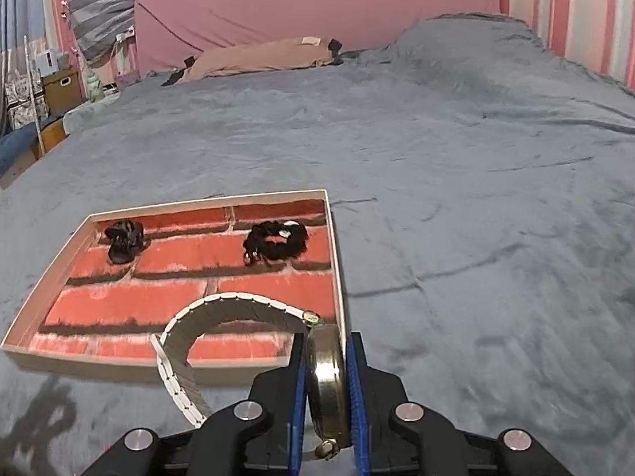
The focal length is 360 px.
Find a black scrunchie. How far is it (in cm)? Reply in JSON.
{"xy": [260, 247], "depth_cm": 36.4}
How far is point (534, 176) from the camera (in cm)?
45.0
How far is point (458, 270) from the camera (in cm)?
33.9
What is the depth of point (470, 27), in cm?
122.4
